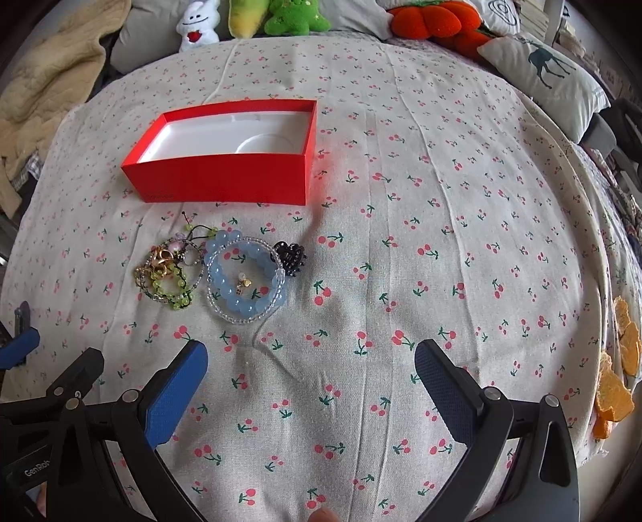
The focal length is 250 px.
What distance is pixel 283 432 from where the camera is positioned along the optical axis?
5.00 inches

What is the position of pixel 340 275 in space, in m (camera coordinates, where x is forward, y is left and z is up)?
(0.178, -0.019, -0.003)

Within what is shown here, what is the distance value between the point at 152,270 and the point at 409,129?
314 mm

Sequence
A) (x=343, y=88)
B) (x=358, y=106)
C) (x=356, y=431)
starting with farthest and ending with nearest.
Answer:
(x=343, y=88) → (x=358, y=106) → (x=356, y=431)

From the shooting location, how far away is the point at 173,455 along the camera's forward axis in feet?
0.368

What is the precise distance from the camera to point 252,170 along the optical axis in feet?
0.571

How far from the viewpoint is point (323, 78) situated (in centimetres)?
29.8

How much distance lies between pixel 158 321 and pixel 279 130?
0.196 metres

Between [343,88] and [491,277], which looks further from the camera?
[343,88]

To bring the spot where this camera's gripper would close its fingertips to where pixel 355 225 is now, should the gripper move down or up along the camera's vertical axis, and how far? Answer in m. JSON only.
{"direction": "up", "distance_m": 0.073}

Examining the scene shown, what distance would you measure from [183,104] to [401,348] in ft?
1.410

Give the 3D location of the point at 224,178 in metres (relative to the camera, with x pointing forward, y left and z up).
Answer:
(0.182, 0.074, 0.077)

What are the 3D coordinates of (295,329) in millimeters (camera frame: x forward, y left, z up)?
(160, 13, -38)

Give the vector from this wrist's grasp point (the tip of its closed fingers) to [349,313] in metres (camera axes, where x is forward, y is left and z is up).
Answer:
(0.036, -0.023, 0.008)

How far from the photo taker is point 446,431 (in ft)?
0.399

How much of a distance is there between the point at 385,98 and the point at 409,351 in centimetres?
34.1

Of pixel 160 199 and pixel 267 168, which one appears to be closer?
pixel 267 168

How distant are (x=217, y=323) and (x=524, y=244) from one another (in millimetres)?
296

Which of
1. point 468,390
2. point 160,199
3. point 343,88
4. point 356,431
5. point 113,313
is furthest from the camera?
point 343,88

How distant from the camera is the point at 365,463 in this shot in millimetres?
115

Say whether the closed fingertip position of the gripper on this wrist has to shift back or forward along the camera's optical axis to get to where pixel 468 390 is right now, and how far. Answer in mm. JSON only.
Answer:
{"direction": "back", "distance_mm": 65}

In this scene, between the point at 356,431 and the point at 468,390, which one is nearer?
the point at 468,390

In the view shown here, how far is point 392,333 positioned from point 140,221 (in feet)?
0.816

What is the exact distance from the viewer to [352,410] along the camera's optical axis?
0.130 meters

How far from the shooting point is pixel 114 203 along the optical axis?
20.6cm

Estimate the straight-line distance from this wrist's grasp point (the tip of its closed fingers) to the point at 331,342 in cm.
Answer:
2.7

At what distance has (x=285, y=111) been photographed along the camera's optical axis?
0.206m
